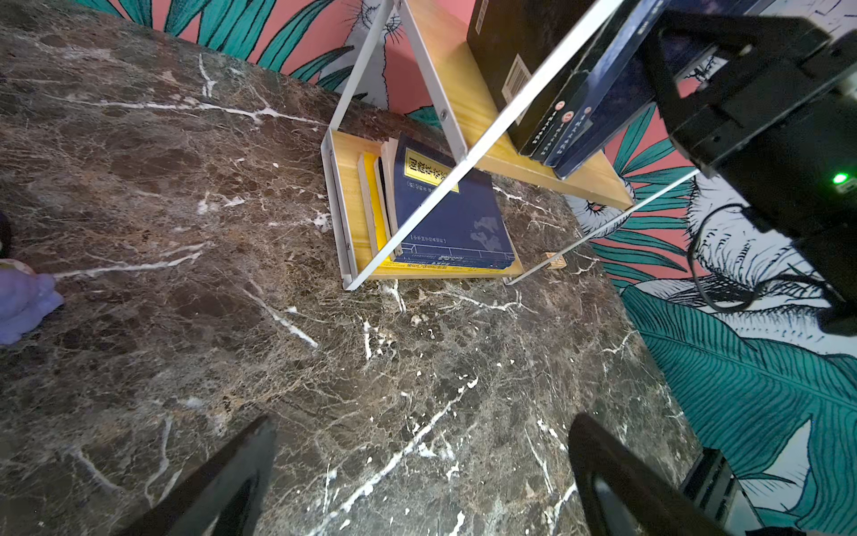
**Question:** left or right of the jaws: the yellow book at (378, 218)
**Answer:** Left.

**Question:** How far away along the pointing direction is the yellow book at (378, 218) from the gripper fingertips?
**Answer:** 26.5 cm.

**Question:** Along the gripper's forward direction, how far do the fingertips have left to the yellow label at (423, 168)?
**Answer:** 30.6 cm.

